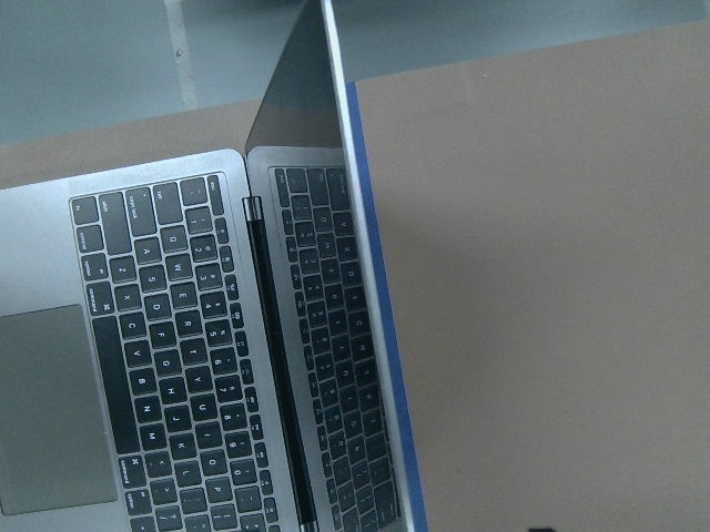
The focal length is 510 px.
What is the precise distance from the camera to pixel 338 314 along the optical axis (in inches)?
13.68

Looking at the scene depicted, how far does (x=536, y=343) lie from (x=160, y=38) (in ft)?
3.690

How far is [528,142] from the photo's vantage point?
0.338 m

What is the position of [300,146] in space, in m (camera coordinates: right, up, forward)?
(-0.024, 0.053, 0.225)

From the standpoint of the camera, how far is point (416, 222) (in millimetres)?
344

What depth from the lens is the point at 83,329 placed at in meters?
0.337

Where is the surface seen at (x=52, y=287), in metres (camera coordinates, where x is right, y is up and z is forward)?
(-0.198, -0.013, 0.337)

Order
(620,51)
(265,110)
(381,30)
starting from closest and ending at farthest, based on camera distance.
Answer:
1. (265,110)
2. (620,51)
3. (381,30)

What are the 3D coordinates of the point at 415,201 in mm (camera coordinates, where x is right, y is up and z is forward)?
(40, 45, 344)

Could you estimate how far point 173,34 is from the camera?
3.750ft

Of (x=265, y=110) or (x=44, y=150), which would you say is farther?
(x=44, y=150)

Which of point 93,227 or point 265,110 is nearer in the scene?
point 265,110

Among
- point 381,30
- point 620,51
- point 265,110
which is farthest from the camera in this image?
point 381,30

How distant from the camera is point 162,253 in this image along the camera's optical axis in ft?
1.102

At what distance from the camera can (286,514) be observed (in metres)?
0.347

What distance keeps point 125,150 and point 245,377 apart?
17.2 cm

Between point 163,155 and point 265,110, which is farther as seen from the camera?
point 163,155

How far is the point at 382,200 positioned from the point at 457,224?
0.053m

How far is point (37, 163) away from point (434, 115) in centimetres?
26.8

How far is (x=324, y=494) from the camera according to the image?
352mm

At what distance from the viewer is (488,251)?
1.126 feet

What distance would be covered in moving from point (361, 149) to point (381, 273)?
0.275 feet
